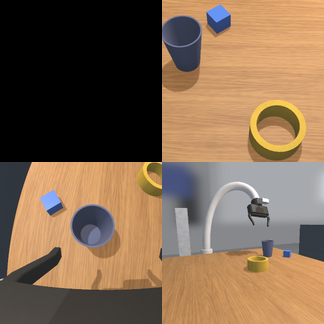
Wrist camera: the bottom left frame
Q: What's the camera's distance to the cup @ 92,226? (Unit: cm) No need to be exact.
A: 34 centimeters.
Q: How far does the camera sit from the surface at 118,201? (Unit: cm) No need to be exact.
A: Depth: 35 centimeters.
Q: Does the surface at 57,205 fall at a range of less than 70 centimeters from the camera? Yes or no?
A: yes
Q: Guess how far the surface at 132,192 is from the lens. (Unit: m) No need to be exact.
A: Estimated at 0.35 meters.
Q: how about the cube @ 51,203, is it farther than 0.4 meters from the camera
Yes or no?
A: no
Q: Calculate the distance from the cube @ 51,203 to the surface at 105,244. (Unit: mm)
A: Roughly 161 millimeters in a straight line.
